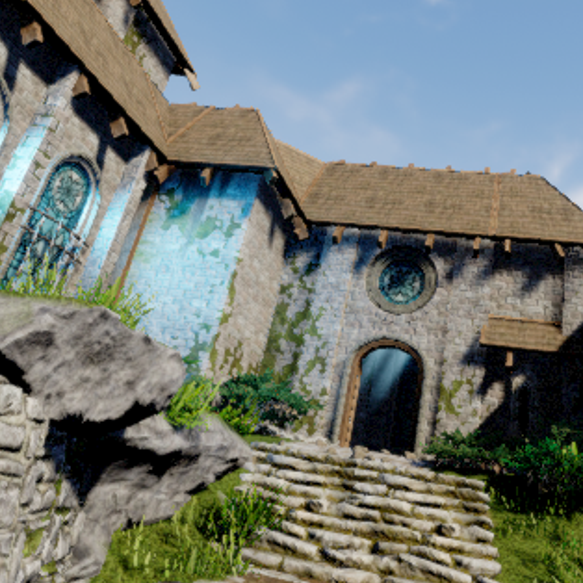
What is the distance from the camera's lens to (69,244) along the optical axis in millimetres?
13927

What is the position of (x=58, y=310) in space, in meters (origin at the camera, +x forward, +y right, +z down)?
(5.86, -2.05, 0.12)

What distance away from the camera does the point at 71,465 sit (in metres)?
7.46

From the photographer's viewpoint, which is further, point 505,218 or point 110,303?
point 505,218

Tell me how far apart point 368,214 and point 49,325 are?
493 inches

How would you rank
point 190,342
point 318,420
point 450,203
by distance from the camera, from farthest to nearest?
1. point 450,203
2. point 318,420
3. point 190,342

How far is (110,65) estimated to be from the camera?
47.3 feet

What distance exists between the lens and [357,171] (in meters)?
19.5

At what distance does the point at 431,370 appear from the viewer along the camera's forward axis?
15391 mm

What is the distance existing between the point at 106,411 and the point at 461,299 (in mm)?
11108

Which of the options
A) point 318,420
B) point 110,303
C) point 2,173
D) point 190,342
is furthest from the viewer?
point 318,420

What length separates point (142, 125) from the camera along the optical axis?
14867 mm

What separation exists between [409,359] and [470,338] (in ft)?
21.6

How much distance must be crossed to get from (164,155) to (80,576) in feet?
33.7

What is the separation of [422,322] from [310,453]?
547cm

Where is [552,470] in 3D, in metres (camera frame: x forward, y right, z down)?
(10.88, 4.83, 3.24)

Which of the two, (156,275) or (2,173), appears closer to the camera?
(2,173)

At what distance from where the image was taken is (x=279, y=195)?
1646cm

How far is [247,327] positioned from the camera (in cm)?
1584

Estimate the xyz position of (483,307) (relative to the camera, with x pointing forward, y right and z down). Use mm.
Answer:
(15402, 5138, 374)

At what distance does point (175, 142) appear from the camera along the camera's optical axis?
16.7 meters

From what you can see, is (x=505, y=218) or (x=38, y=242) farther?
(x=505, y=218)

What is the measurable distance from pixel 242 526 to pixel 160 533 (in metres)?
1.26
